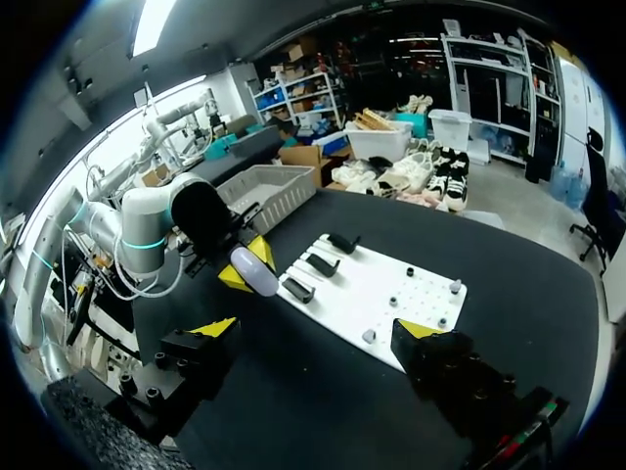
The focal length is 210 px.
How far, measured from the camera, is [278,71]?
295.8 cm

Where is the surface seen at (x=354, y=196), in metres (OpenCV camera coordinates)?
(0.099, -0.133, 0.535)

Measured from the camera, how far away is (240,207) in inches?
27.17

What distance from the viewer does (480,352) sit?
0.185 m

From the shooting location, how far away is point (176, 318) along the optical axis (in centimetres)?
37.4

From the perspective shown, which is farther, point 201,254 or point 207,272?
point 207,272

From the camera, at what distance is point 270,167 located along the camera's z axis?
0.685 m

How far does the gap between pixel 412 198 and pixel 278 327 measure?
698 mm

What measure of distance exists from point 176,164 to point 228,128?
118.3 centimetres

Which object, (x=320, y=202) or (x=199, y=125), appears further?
(x=199, y=125)

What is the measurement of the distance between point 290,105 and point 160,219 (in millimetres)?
4255

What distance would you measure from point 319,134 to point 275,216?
325.7cm

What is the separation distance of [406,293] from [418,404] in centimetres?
16.6

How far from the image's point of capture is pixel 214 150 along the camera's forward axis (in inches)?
69.92

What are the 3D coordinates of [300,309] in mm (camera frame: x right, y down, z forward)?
(-26, 102, 318)

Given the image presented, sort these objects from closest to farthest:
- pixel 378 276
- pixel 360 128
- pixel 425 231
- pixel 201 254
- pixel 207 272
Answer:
pixel 201 254, pixel 378 276, pixel 425 231, pixel 207 272, pixel 360 128

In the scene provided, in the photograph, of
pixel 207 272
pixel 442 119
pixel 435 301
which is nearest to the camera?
pixel 435 301

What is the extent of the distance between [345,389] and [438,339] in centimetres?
20.7

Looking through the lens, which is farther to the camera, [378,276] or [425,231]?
[425,231]

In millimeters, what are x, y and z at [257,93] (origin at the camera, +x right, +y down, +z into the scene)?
(-1481, -3791, 3955)

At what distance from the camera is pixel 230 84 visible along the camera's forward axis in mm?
3516

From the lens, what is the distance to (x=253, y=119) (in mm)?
3296

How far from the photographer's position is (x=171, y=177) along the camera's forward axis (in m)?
2.395
